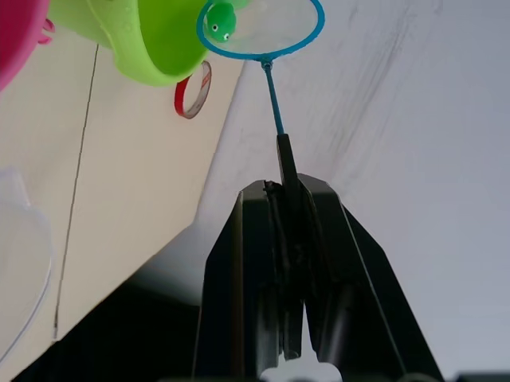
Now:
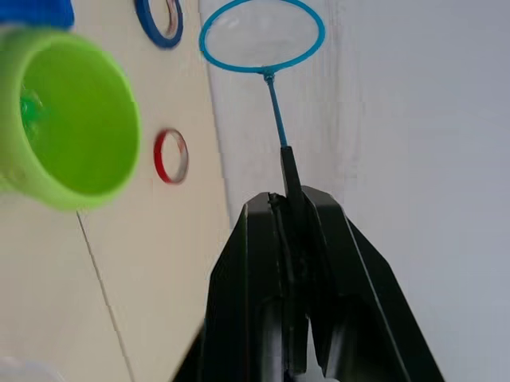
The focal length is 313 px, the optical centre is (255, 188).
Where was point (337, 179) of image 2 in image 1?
hidden
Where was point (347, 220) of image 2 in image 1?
on the gripper
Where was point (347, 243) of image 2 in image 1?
on the gripper
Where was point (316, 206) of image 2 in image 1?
on the gripper
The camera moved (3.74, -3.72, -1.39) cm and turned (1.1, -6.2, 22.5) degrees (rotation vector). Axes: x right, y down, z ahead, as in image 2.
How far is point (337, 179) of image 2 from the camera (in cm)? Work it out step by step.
Same point in image 1: hidden, so can't triangulate
Depth: about 59.3 cm
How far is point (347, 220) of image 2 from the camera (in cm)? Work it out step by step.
Same point in image 1: it moves with the camera, so can't triangulate
Depth: about 7.1 cm
